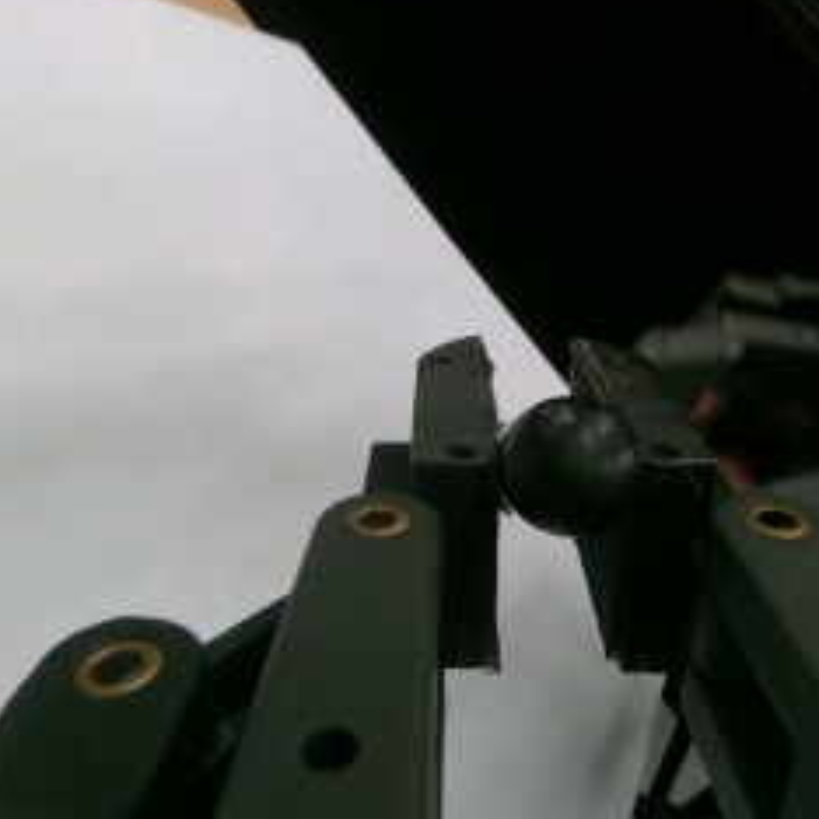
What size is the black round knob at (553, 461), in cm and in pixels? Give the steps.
Actual span ≈ 1.5 cm
Edge pixels: (502, 449), (638, 483)
Span in the image = √((638 - 502)² + (483 - 449)²) = 140 px
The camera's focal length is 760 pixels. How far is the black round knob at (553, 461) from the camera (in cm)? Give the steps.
Depth = focal length × actual span / span in the image = 760 × 1.5 / 140 = 8.1 cm
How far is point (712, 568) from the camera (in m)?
0.073
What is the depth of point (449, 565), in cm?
8.5
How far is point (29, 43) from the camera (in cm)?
33.5
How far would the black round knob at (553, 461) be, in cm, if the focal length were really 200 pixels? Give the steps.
Depth = focal length × actual span / span in the image = 200 × 1.5 / 140 = 2.1 cm
